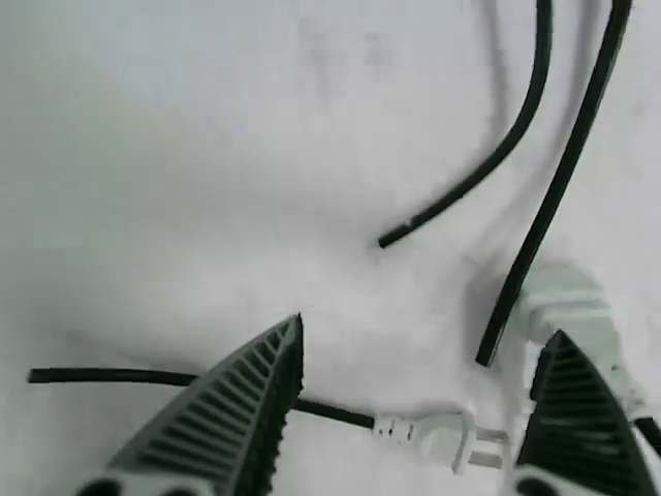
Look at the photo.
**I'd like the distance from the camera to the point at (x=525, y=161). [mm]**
150 millimetres

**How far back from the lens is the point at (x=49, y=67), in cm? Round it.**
14 centimetres

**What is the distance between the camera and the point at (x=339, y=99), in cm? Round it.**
14 centimetres

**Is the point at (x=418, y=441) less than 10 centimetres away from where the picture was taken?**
no

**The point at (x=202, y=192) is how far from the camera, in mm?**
152 millimetres

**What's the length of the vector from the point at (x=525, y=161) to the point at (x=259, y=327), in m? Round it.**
0.11 metres

